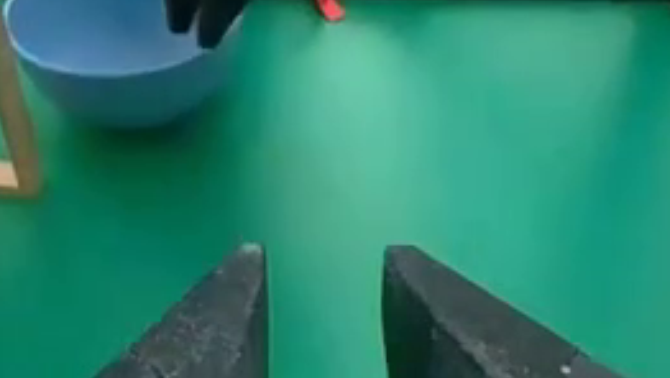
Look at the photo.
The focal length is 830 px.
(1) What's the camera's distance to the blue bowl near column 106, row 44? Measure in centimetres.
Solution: 54.7
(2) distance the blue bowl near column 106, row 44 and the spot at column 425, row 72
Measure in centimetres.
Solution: 22.1
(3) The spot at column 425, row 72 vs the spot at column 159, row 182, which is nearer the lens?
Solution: spot at column 159, row 182
